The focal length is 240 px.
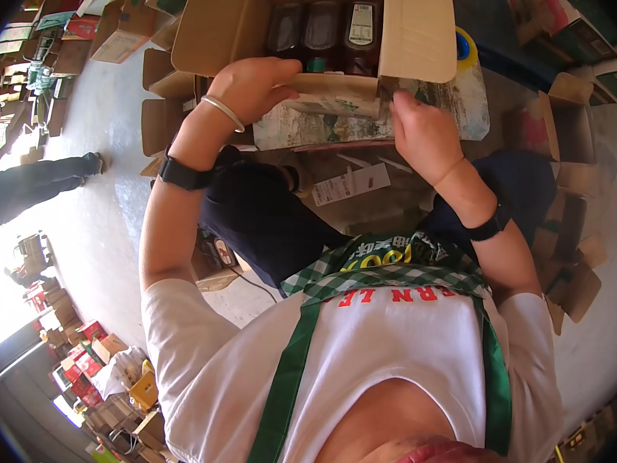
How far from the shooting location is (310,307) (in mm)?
245

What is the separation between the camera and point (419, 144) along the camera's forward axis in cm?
21.3

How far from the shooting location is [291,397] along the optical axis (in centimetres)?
15.8

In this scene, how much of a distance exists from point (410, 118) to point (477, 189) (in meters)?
0.11

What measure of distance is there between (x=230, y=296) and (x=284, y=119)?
0.84 m

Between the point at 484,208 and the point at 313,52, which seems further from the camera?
the point at 313,52

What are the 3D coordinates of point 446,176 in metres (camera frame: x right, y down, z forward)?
(0.149, -0.058, 0.220)

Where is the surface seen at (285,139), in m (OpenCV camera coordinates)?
(-0.055, -0.225, 0.549)

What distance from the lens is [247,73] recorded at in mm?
198

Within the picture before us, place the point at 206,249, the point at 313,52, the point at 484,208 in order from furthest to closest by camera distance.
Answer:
the point at 206,249 > the point at 313,52 > the point at 484,208

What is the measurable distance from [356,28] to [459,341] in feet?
1.28

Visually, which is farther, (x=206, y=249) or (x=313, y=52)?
(x=206, y=249)

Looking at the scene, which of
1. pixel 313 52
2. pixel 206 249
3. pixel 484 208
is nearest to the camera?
pixel 484 208

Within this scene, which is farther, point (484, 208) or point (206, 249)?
point (206, 249)

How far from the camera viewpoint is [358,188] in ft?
2.47

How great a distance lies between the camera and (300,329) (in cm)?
22.0

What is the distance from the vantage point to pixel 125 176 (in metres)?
1.09

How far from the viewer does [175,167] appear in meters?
0.21

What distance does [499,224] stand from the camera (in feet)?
0.67

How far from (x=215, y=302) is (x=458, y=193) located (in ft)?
3.92

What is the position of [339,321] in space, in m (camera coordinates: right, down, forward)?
(0.029, 0.087, 0.216)

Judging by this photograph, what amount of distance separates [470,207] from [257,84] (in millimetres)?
262

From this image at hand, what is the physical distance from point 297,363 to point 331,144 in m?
0.48
